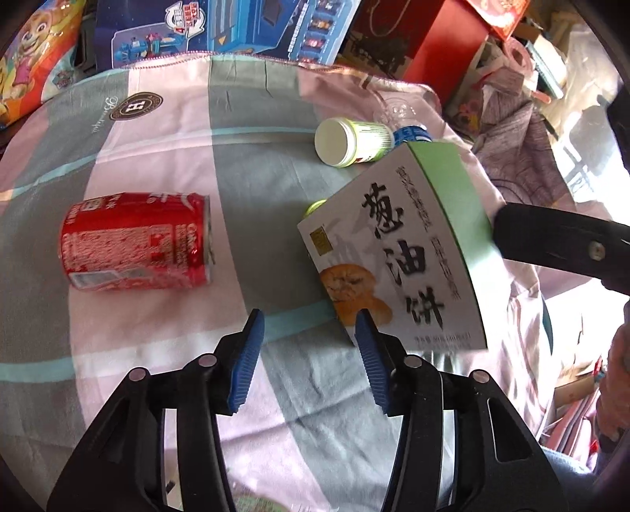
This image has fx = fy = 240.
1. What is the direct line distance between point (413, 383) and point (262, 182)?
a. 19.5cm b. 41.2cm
a.
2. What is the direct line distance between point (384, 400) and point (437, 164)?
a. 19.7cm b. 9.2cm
b.
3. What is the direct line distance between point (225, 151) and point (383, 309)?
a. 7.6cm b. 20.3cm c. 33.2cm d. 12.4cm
b.
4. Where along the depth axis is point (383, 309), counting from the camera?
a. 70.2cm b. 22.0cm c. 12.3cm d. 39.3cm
c.
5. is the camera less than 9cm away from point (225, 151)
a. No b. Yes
a.
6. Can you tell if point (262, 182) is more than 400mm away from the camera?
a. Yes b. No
b.
